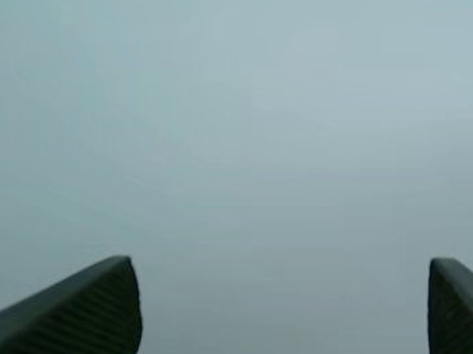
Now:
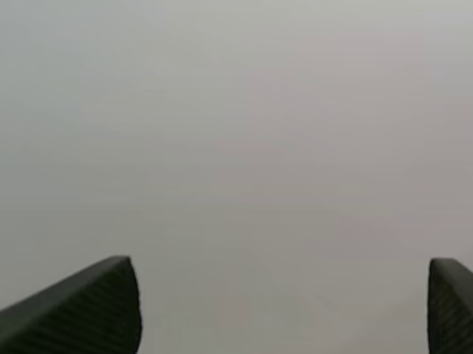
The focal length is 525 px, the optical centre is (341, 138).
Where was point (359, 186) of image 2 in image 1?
[317, 305]
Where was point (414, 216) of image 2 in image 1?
[373, 330]
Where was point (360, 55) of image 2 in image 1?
[309, 178]
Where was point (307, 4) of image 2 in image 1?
[256, 135]
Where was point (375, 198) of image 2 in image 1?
[333, 316]
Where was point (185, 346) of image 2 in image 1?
out of view
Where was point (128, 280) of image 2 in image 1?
on the gripper
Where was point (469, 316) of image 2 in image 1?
on the gripper
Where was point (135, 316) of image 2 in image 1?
on the gripper
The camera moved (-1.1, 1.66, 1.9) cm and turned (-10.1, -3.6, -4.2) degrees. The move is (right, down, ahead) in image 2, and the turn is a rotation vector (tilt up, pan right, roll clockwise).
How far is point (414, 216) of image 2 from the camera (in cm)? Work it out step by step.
Same point in image 1: (373, 330)
Lens distortion: small
Without the rotation = (373, 330) rotated by (10.1, 3.6, 4.2) degrees = (394, 234)
Parallax in x = 394 − 414 = -20 px
Pixels from centre = 394 − 341 = 53 px
Depth = (focal length × move right − pixels from centre × move ahead) ÷ parallax = (525 × (-1.1) − 53 × 1.9) ÷ (-20) = (-577.5 − 100.7) ÷ (-20) = -678.2 ÷ (-20) = 33.9 cm
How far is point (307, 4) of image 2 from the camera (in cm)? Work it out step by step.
Same point in image 1: (256, 135)
Lens distortion: small
Without the rotation = (256, 135) rotated by (10.1, 3.6, 4.2) degrees = (292, 37)
Parallax in y = 37 − 4 = 33 px
Pixels from centre = 37 − 138 = -101 px
Depth = (focal length × move down − pixels from centre × move ahead) ÷ parallax = (525 × 1.66 − (-101) × 1.9) ÷ 33 = (871.5 − (-191.9)) ÷ 33 = 1063.4 ÷ 33 = 32.2 cm
